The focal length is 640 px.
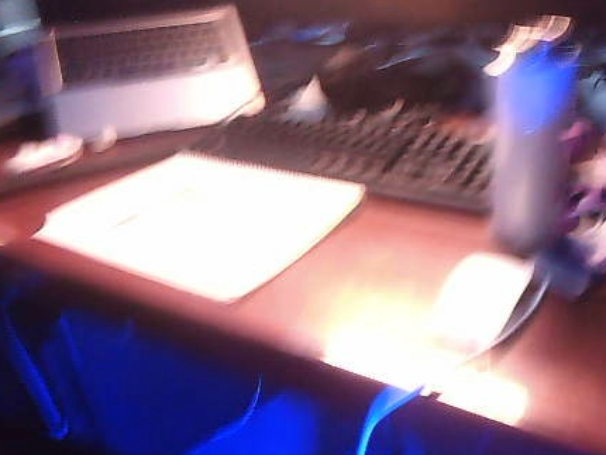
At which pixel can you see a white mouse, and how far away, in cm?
(484, 300), 50.1 cm

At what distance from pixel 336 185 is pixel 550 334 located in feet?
1.07

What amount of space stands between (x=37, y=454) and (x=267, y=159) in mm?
423

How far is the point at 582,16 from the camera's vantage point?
2.602ft

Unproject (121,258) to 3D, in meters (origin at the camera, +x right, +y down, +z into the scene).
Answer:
(-0.172, 0.030, 0.627)

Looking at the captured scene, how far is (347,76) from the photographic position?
864mm

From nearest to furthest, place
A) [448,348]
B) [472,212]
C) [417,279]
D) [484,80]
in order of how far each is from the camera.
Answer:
[448,348], [417,279], [472,212], [484,80]

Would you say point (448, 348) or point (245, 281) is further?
point (245, 281)

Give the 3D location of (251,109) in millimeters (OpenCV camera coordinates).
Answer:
(-74, -173, 945)

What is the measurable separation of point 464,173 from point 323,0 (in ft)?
1.49

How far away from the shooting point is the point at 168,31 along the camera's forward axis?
1.02 m

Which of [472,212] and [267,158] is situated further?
[267,158]

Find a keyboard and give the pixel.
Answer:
[357,152]

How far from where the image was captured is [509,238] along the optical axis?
1.935 feet

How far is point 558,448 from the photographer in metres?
0.38

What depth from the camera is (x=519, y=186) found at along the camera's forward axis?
56.7 centimetres

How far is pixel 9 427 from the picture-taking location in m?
0.78

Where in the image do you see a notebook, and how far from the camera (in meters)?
(203,220), 0.679 meters

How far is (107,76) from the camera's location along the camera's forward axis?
98.5 centimetres

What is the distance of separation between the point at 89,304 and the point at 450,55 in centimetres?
62.8
